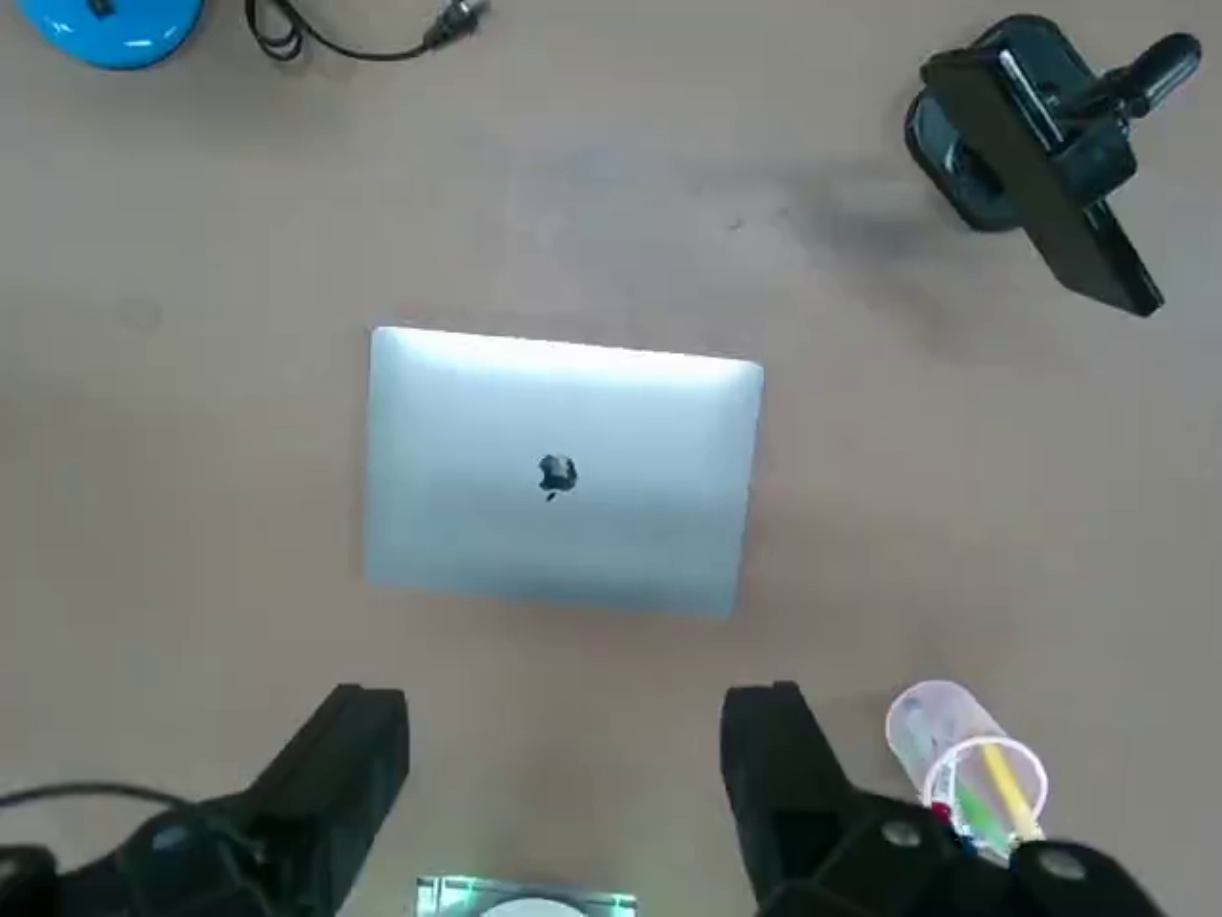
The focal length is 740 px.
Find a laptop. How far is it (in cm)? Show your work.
Position in the image: (541, 469)
Opposite edges: (368, 453), (748, 491)
Size in the image = √((748 − 368)² + (491 − 453)²) = 382 px
True size ≈ 30.3 cm
Depth = focal length × true size ÷ size in the image = 740 × 30.3 ÷ 382 = 58.7 cm
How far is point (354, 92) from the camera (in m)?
0.55
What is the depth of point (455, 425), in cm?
58.0
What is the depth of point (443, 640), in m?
0.62
